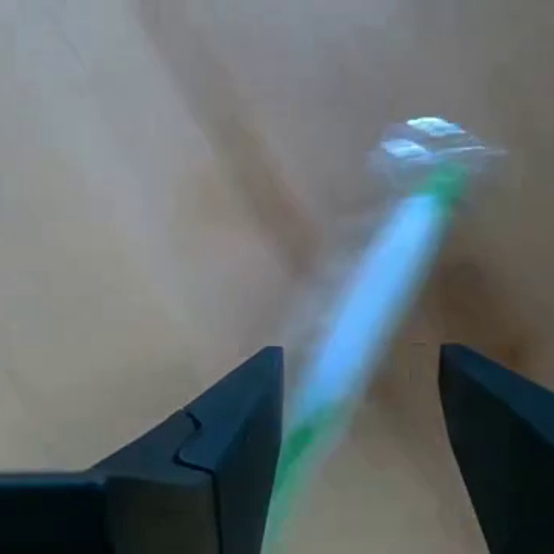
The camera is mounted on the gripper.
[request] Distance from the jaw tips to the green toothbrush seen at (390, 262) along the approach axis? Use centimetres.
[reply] about 2.0 centimetres
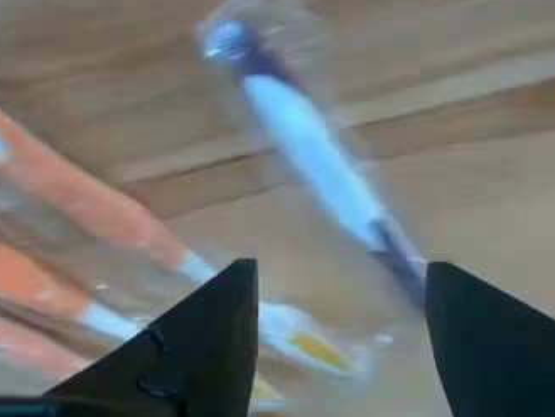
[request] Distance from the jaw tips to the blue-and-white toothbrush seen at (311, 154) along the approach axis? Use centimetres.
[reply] about 3.9 centimetres
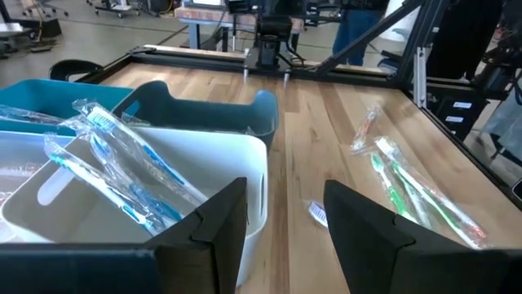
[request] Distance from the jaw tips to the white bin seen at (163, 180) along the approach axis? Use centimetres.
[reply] about 15.8 centimetres
